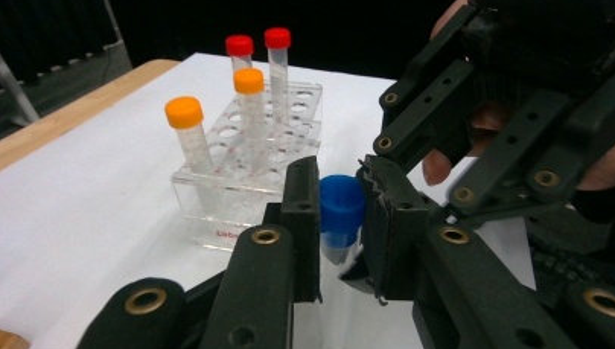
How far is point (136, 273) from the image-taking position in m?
0.25

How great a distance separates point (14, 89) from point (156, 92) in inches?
54.44

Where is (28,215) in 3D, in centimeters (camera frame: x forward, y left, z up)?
(29.3, 24.9, -3.7)

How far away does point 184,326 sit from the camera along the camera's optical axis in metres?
0.06

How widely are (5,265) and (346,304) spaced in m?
0.26

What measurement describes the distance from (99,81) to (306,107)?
204.1 cm

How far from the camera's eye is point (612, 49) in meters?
0.10

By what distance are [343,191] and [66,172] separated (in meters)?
0.35

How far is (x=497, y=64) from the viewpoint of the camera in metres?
0.13

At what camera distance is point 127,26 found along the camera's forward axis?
49.88 inches

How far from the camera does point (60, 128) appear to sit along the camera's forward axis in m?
0.44

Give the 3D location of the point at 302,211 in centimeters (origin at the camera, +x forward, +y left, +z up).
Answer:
(7.6, 0.1, -0.8)

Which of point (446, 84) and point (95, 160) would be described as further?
point (95, 160)

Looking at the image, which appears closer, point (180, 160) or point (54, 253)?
point (54, 253)

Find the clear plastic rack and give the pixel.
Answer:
(245,180)

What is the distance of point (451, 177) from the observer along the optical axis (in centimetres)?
32.3

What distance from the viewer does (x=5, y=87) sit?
138.3 cm

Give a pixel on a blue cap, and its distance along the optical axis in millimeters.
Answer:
(341, 209), 95 millimeters

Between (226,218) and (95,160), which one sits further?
(95,160)
